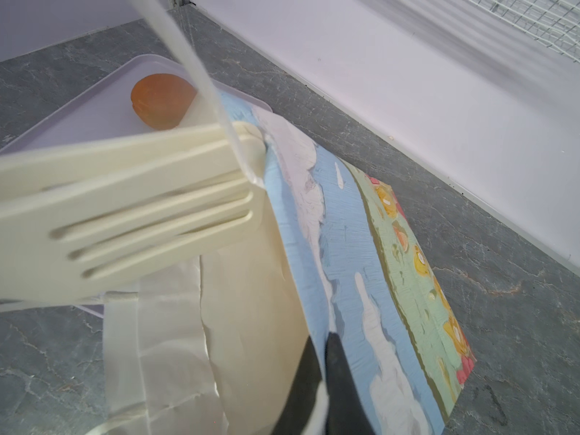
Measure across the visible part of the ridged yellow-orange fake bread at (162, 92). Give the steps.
True span ~ 8.8 cm
Edge pixels: (146, 123), (173, 75)
Span in pixels = sqrt((173 - 146)**2 + (123 - 75)**2) = 55 px
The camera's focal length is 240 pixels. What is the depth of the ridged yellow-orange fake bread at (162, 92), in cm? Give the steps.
Distance = focal length * true span / span in pixels = 240 * 8.8 / 55 = 38.4 cm
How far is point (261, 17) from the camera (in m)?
0.530
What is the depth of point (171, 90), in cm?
38.6
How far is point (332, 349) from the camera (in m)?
0.081
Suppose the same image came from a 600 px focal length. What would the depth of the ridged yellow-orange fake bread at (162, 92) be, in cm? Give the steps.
Distance = focal length * true span / span in pixels = 600 * 8.8 / 55 = 96.0 cm
